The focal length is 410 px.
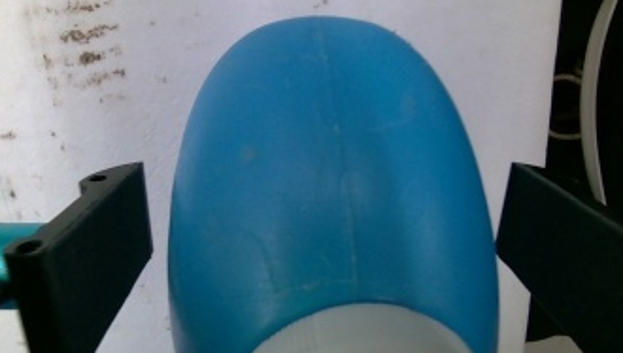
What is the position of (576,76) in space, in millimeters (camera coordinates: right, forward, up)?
(210, 335, 80)

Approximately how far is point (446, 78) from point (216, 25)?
12.2 centimetres

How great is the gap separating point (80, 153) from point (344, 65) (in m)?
0.194

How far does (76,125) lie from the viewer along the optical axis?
8.05 inches

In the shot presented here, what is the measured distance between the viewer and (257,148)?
0.056 metres

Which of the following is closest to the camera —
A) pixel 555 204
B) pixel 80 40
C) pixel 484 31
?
pixel 555 204

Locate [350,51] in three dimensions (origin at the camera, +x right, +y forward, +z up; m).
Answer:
(0.006, 0.063, 0.019)

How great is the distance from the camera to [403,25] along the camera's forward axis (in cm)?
20.9

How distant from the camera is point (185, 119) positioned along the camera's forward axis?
0.210 meters

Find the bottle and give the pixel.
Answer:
(331, 165)

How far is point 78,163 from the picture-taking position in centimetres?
21.0

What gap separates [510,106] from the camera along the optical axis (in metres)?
0.227

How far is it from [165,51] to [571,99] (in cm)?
31.7

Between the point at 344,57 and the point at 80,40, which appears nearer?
the point at 344,57

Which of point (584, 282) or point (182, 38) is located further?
point (182, 38)

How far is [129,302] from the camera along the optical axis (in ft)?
0.765

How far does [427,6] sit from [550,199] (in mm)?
149

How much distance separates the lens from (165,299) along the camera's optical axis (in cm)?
23.5
